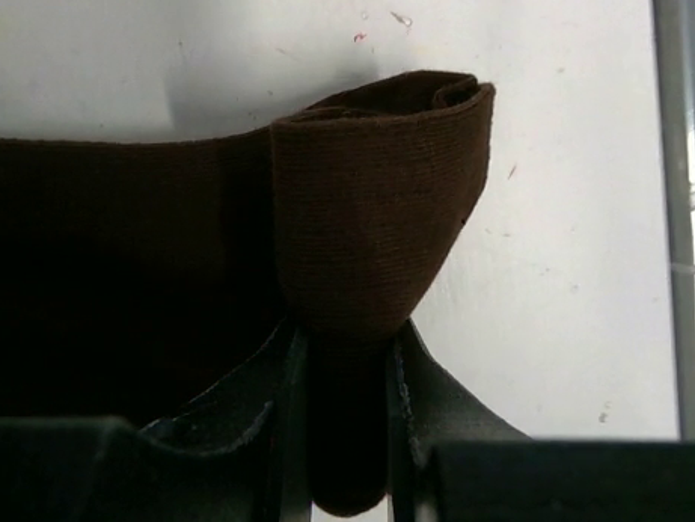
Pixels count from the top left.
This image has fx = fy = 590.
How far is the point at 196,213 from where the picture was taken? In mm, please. 128 mm.
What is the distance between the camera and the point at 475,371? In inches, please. 7 in.
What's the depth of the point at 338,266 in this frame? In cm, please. 12 cm.
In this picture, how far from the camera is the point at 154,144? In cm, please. 13 cm.
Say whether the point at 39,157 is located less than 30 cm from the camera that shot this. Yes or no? Yes.
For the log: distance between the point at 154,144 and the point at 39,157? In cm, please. 2 cm.
